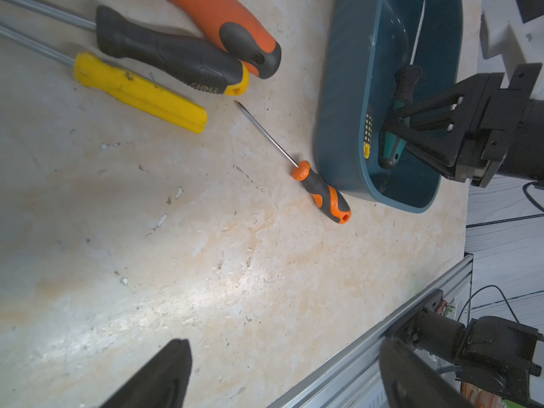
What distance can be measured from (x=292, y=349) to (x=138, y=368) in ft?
0.476

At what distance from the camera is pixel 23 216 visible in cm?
12.1

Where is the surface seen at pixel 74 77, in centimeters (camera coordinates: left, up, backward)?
(10.1, 6.1, -12.3)

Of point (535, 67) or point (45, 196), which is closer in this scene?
point (45, 196)

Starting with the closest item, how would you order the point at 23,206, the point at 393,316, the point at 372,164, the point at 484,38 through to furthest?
the point at 23,206 → the point at 484,38 → the point at 372,164 → the point at 393,316

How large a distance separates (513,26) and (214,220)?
27.7cm

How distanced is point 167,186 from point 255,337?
147 millimetres

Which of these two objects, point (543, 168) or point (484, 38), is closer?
point (543, 168)

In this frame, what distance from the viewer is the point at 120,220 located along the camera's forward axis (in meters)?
0.144

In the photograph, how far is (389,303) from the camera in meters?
0.350

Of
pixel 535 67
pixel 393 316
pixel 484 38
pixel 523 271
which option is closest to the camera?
pixel 535 67

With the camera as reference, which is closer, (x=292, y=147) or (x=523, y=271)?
(x=292, y=147)

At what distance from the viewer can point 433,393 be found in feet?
0.193

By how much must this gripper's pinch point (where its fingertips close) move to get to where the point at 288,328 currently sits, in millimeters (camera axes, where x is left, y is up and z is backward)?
(-15, -65, -137)

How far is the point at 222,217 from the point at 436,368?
44.1cm

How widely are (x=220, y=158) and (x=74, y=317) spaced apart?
12.9cm

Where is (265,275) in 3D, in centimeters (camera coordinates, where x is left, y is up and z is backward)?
(0.6, -6.2, -20.9)

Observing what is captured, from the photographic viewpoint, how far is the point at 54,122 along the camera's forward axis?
0.412 ft

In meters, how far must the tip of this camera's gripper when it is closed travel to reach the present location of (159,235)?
0.107

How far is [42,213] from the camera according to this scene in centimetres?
12.4

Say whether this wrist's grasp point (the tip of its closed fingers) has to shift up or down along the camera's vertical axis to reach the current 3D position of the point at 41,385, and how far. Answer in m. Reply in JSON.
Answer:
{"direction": "down", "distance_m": 0.040}

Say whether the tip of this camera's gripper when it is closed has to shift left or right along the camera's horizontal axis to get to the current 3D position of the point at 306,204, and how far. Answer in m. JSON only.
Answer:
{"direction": "right", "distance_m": 0.034}

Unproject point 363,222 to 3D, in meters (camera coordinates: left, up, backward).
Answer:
(-0.119, -0.024, -0.293)

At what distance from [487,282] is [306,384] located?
616 mm

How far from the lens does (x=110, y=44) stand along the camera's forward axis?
127 mm

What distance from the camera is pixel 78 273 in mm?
134

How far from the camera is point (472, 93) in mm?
177
